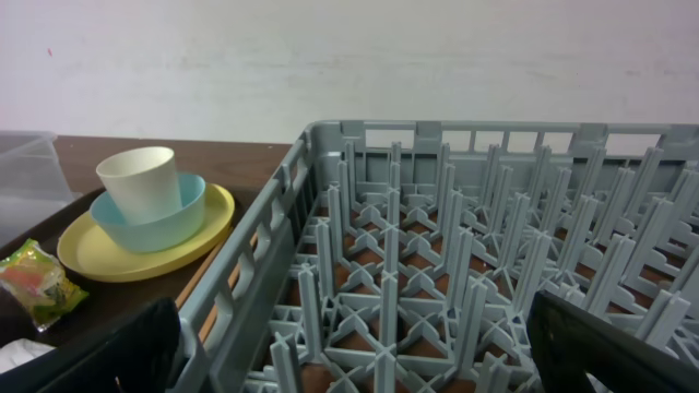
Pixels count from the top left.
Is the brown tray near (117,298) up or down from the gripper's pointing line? To aim directly at the brown tray near (117,298), the end effector must shift, in its own frame, down.
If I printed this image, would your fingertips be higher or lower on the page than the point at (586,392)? The fingertips are higher in the image.
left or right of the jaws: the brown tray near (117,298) Going by the photo, left.
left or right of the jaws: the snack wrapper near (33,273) Going by the photo, left.
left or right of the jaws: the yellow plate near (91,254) Going by the photo, left.
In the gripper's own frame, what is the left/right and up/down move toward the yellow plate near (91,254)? In the gripper's own frame, pointing the fingers straight at the yellow plate near (91,254) calls for a shift of 28 centimetres to the left and 14 centimetres down.
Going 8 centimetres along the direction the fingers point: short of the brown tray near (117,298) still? yes
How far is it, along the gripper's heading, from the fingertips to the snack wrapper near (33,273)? 22 centimetres.
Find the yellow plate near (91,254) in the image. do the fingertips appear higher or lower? In the image, the fingertips appear lower than the yellow plate near (91,254).
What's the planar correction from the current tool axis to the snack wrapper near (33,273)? The gripper should go 32 centimetres to the left and 15 centimetres down.
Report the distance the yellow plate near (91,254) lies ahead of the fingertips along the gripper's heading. Looks like 24 centimetres.
